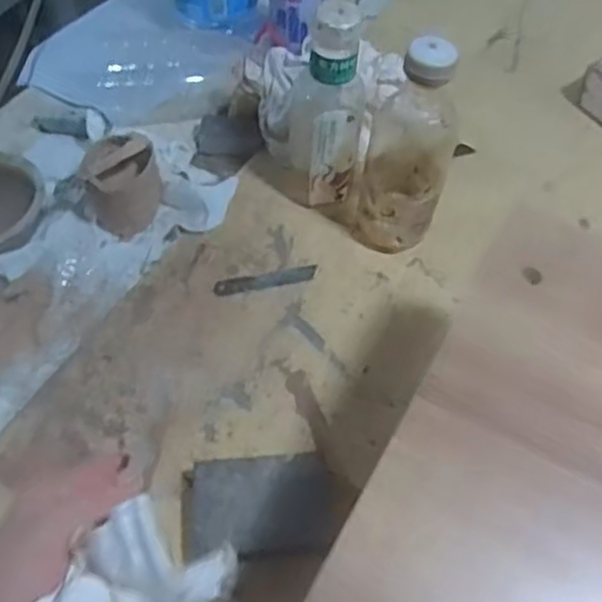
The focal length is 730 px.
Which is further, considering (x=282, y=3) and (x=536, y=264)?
(x=282, y=3)

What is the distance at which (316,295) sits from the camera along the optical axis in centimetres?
67.6

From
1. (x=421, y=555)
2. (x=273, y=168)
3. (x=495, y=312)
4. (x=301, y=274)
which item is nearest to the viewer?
(x=421, y=555)

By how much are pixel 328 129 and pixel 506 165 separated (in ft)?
0.787

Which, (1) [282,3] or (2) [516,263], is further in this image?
(1) [282,3]

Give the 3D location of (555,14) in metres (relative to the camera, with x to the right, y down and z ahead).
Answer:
(0.330, -0.372, 0.936)

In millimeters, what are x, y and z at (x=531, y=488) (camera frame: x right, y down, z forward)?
(119, 96, 384)

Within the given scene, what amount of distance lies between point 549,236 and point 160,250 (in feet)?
1.229

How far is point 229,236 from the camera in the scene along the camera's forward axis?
71.1 cm

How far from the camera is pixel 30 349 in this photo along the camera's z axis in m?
0.649

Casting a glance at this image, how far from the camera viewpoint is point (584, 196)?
75.4cm

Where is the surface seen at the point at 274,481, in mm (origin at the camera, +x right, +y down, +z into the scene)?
(-19, 133, 549)

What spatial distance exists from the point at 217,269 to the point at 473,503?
0.373 m

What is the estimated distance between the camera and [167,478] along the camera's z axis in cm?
56.9

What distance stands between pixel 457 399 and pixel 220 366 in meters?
0.270

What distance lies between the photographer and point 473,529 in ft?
1.230

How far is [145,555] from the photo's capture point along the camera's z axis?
359 millimetres

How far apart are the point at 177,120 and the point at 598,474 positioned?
2.004 feet

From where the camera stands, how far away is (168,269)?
0.687 meters

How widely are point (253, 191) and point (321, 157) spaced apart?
0.094 meters

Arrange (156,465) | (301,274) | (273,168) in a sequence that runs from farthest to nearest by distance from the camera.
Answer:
(273,168)
(301,274)
(156,465)

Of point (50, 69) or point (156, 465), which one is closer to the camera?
point (156, 465)

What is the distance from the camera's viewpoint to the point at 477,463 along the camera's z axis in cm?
39.3
